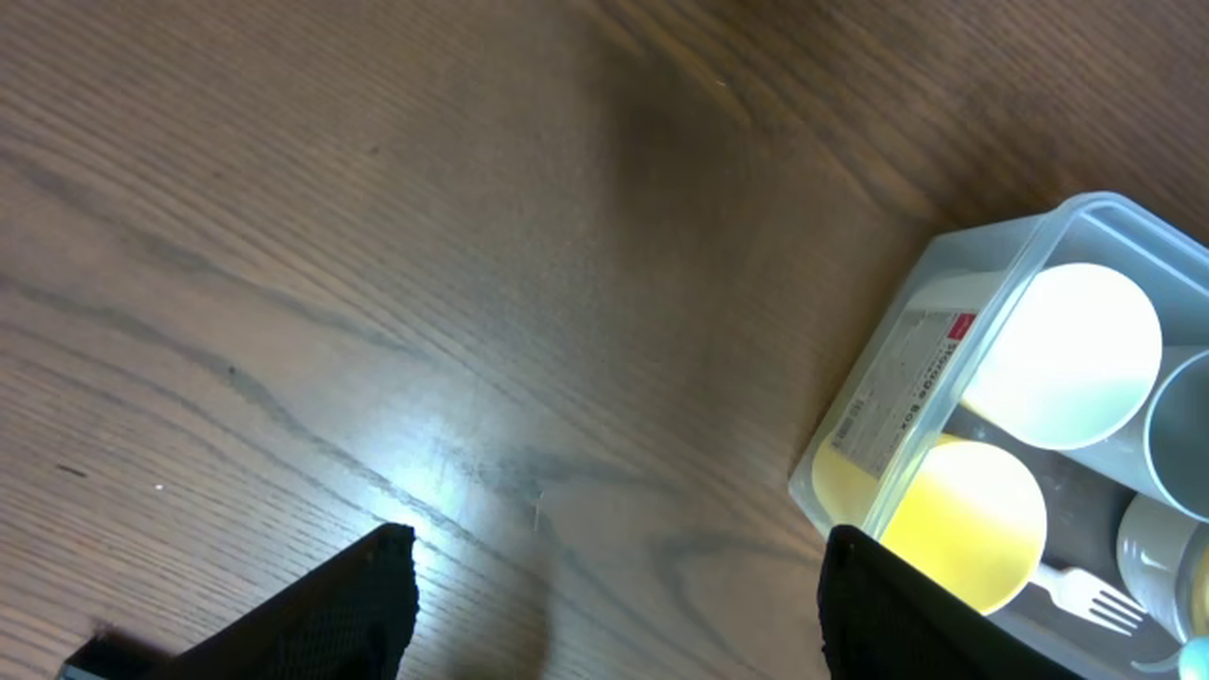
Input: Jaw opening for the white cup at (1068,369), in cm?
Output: 7 centimeters
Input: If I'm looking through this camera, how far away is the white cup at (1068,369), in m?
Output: 0.24 meters
